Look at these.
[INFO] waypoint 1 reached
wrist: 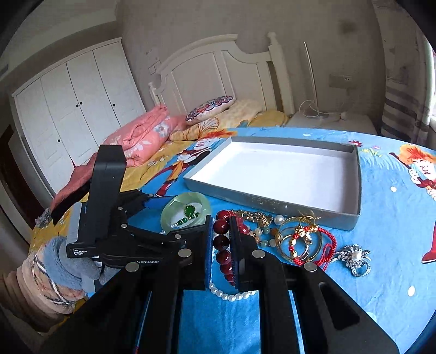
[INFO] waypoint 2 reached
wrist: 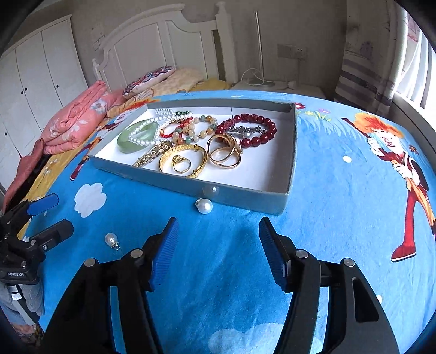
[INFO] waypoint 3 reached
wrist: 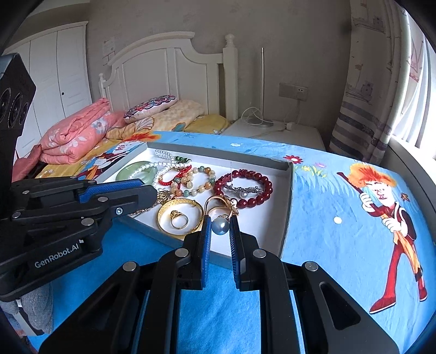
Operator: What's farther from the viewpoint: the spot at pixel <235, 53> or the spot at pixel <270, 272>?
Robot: spot at pixel <235, 53>
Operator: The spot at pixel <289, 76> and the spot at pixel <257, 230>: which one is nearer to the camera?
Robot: spot at pixel <257, 230>
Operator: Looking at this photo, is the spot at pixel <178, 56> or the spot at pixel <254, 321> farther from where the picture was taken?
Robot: spot at pixel <178, 56>
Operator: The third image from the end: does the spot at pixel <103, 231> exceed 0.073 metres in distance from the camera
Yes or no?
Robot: Yes.
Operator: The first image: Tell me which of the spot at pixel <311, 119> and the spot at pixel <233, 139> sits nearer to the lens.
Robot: spot at pixel <233, 139>
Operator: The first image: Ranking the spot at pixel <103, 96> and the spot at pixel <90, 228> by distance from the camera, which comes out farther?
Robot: spot at pixel <103, 96>
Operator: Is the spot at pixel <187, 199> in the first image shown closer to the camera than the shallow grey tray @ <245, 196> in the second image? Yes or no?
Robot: No.
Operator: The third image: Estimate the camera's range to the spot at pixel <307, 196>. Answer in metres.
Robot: 0.224
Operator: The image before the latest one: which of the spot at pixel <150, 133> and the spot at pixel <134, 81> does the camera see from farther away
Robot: spot at pixel <134, 81>
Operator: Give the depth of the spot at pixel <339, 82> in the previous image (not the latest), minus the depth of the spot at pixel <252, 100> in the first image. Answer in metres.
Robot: -0.577
